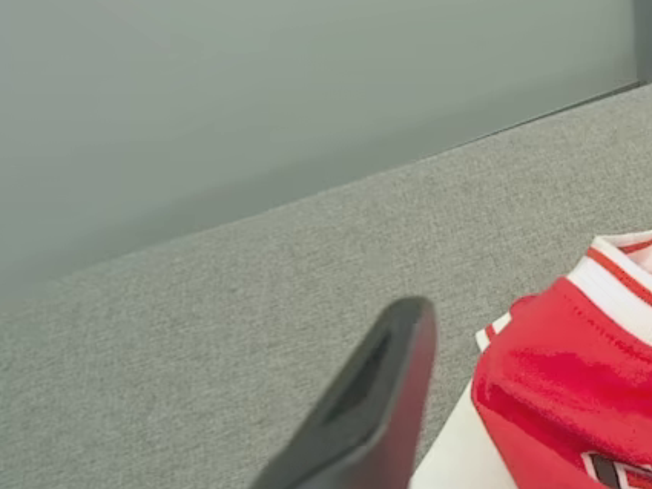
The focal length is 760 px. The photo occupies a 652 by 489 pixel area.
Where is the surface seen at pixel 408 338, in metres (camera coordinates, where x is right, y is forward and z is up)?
(0.010, 0.092, -0.011)

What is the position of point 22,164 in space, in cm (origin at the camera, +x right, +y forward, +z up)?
(-21.5, 64.7, 5.8)

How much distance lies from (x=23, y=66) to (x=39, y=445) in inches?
13.39

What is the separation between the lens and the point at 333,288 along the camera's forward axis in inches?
12.45

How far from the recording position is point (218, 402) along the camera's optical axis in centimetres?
30.0

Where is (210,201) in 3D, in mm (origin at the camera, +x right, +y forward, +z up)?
(-92, 703, 36)

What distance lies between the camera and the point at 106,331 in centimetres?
34.7

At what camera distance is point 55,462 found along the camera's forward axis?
12.26 inches

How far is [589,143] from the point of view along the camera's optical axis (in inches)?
12.68

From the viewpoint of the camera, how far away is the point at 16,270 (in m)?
0.728

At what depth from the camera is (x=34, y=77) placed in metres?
0.592

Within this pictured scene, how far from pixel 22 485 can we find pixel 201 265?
4.19 inches

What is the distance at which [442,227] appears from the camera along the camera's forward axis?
319 mm

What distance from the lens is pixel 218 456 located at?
0.933 ft

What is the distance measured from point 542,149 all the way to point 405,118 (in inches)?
13.42
